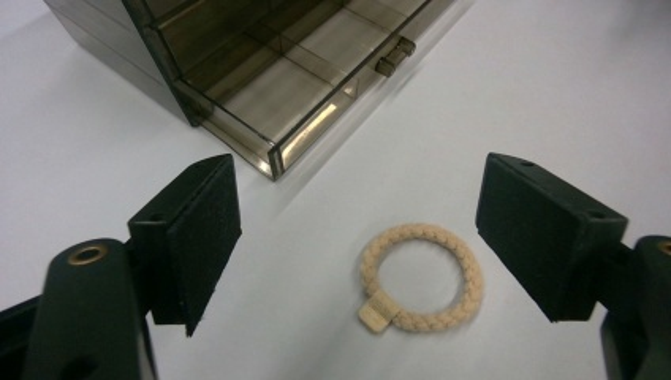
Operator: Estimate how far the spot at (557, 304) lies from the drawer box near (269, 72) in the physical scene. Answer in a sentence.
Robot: The actual distance between the drawer box near (269, 72) and the spot at (557, 304) is close to 219 mm.
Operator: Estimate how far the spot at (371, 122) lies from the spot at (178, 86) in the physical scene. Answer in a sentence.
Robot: The actual distance between the spot at (178, 86) and the spot at (371, 122) is close to 116 mm.
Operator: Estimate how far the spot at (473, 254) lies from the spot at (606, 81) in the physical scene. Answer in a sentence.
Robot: The actual distance between the spot at (606, 81) and the spot at (473, 254) is close to 172 mm.
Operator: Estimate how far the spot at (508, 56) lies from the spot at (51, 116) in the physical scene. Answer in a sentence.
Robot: The actual distance between the spot at (51, 116) and the spot at (508, 56) is close to 321 mm.
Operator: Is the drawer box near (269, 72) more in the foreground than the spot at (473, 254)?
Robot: No
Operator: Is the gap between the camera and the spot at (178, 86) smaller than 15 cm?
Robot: No
